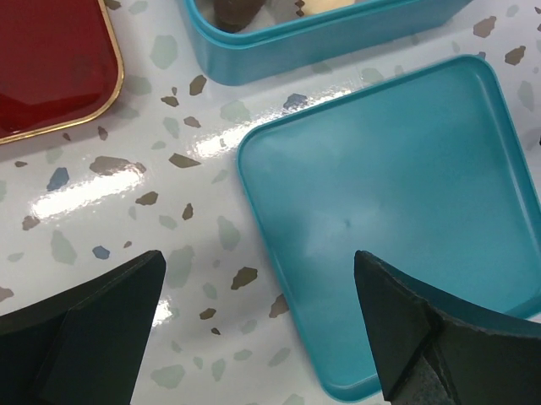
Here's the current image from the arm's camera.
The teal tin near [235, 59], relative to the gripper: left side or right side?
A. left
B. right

A

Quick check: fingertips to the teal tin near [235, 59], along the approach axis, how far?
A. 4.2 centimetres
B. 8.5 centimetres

B

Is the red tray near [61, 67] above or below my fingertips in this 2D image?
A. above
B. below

A

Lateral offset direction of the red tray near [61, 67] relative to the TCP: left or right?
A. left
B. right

A

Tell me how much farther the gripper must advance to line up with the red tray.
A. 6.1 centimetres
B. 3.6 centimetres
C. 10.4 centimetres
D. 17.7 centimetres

C

